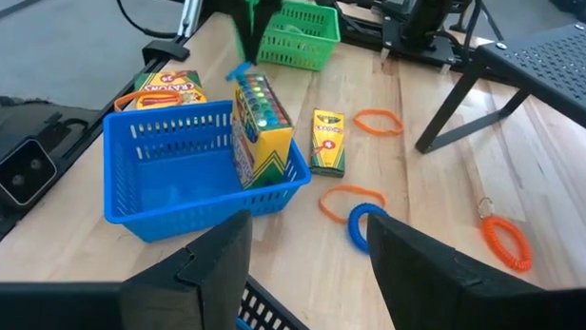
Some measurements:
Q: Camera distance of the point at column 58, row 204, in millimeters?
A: 261 mm
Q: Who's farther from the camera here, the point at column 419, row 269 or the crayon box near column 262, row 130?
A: the crayon box near column 262, row 130
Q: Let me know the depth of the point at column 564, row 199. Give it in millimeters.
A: 376 mm
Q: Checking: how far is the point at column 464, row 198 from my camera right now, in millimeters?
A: 348 mm
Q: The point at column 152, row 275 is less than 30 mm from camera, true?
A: nope
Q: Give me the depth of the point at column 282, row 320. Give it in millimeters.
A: 185 mm
